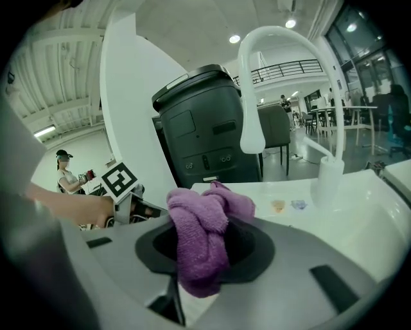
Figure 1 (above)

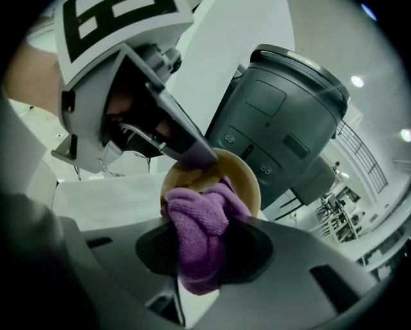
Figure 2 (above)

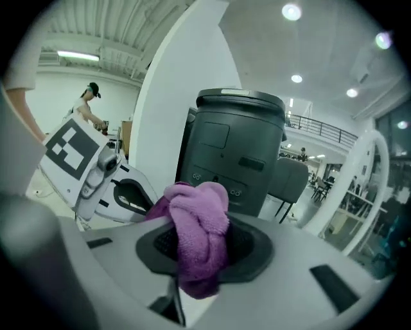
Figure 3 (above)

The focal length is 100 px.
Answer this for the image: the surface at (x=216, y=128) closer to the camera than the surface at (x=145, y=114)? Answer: Nope
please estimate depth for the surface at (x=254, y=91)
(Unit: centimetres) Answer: 33
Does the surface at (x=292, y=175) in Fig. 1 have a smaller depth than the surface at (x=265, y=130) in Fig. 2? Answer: Nope
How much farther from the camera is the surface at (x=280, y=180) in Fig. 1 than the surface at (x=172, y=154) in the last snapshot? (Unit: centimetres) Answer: 48
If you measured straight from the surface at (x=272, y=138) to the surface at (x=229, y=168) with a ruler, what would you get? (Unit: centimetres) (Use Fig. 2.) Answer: 35
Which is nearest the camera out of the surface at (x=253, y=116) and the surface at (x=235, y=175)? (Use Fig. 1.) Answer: surface at (x=253, y=116)
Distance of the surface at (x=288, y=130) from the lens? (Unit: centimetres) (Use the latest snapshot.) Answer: 352
